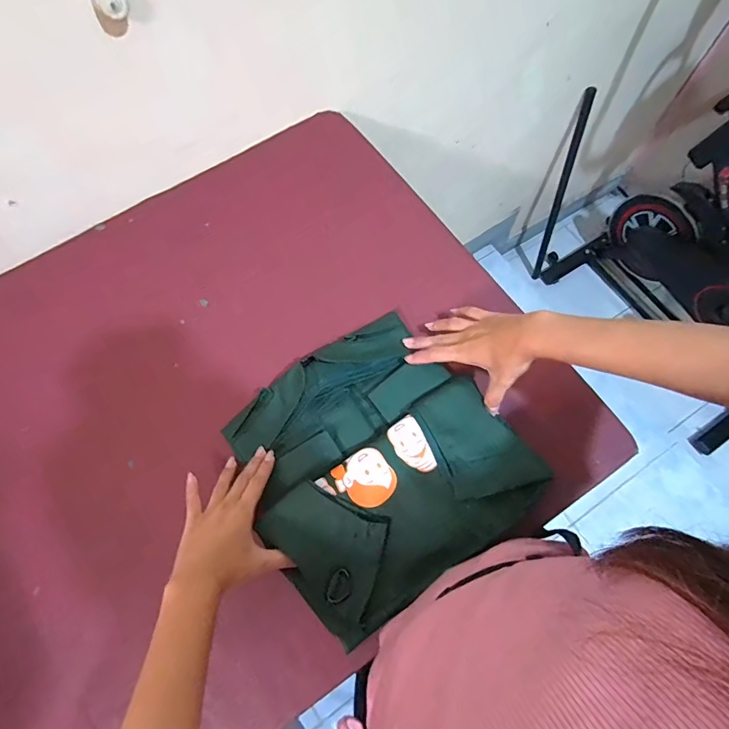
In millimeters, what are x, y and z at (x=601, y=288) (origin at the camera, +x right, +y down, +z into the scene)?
(870, -279, 1570)

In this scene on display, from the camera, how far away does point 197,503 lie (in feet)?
1.417

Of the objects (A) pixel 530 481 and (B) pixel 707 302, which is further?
(B) pixel 707 302

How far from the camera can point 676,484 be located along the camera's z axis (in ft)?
3.836

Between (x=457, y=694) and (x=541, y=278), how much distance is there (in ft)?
5.134

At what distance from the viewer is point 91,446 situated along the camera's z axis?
48.5 centimetres

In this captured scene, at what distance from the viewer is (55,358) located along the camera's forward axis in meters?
0.512

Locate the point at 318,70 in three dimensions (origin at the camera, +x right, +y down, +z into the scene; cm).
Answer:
(-10.4, -67.0, 97.2)

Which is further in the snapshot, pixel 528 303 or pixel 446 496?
pixel 528 303

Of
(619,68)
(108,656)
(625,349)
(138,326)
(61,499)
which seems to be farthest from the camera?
(619,68)

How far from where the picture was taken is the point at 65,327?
0.530m

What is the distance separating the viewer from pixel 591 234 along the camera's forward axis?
171.4cm

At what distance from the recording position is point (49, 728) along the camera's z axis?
39.5 cm

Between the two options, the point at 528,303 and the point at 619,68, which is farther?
the point at 528,303

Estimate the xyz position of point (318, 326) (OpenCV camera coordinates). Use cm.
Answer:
(-6.3, -5.1, 57.7)

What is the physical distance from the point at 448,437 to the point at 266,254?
1.139 feet

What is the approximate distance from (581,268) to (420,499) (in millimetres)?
1465

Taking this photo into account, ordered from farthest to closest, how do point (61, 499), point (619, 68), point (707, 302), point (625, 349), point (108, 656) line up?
point (707, 302)
point (619, 68)
point (61, 499)
point (108, 656)
point (625, 349)

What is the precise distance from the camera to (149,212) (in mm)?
615

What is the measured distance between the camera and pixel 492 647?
0.244 meters

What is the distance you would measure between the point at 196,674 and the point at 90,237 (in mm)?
564

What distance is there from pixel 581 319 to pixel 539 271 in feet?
4.303

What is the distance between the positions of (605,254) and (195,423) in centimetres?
158.5
